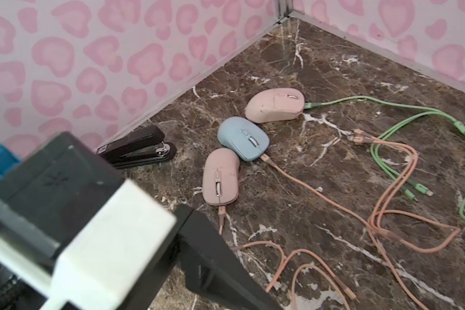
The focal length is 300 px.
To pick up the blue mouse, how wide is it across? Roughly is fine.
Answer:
About 58 mm across.
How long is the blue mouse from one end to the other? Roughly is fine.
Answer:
Roughly 94 mm at its longest.
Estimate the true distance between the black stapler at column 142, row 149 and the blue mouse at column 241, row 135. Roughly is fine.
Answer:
approx 187 mm
